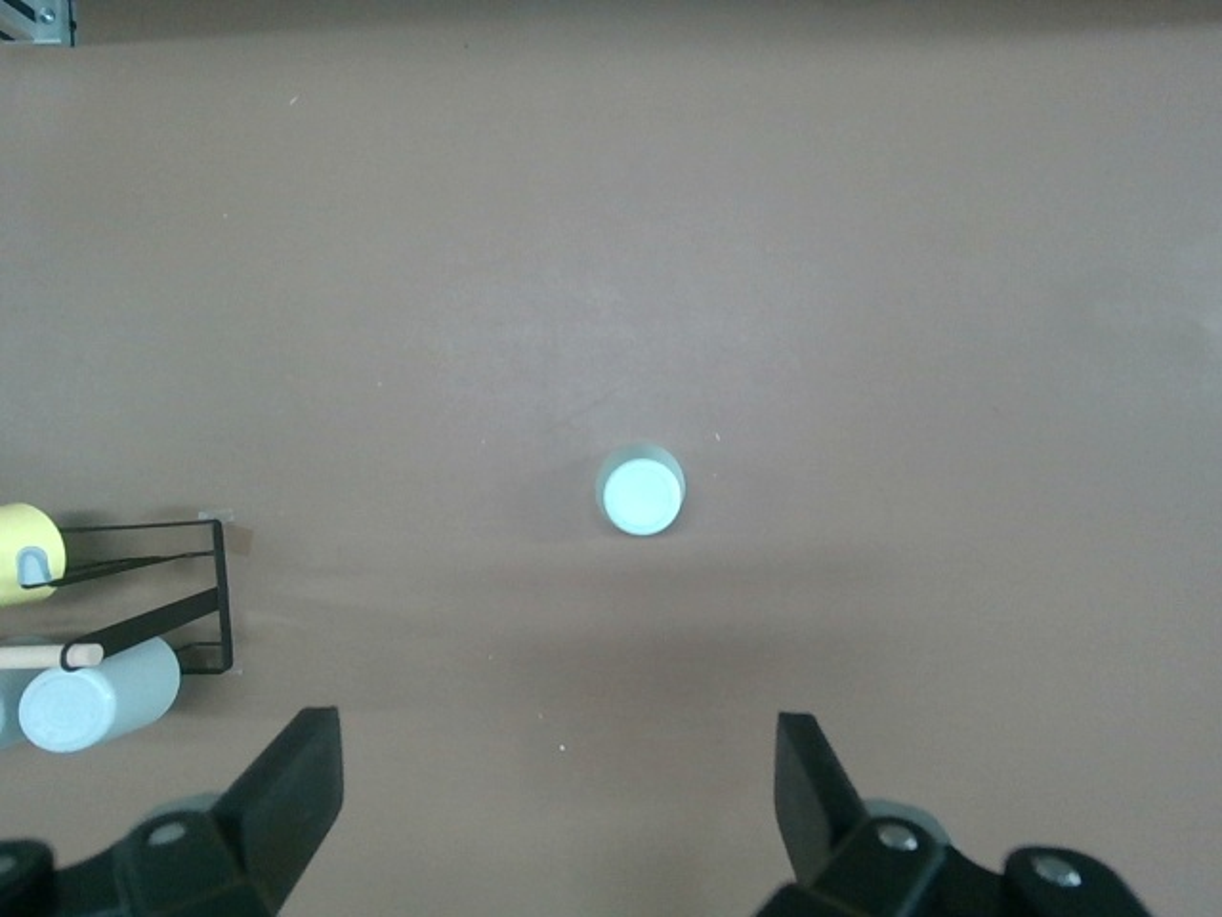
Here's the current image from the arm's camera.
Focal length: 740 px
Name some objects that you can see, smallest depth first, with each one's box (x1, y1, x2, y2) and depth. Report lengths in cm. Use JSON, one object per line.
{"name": "light blue cylinder", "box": [19, 638, 181, 753], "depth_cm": 48.1}
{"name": "yellow cup", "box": [0, 504, 67, 608], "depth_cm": 52.1}
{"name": "light blue cylinder", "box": [598, 443, 685, 537], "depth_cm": 53.6}

